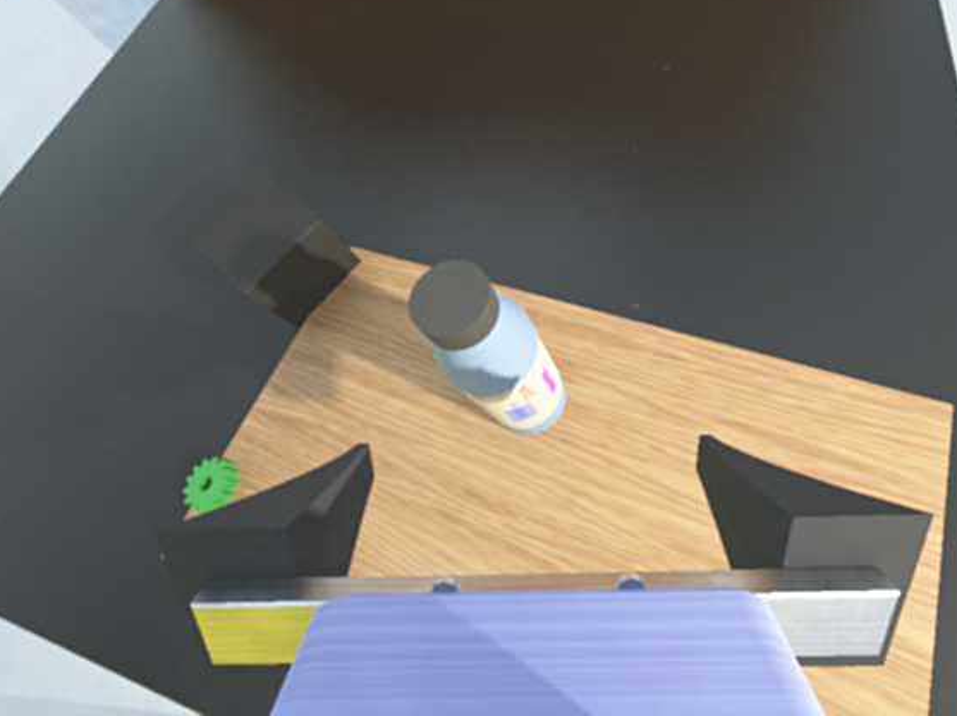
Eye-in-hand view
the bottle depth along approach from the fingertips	4 cm
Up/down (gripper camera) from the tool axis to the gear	down
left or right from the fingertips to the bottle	left
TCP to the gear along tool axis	11 cm
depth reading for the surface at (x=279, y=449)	30 cm
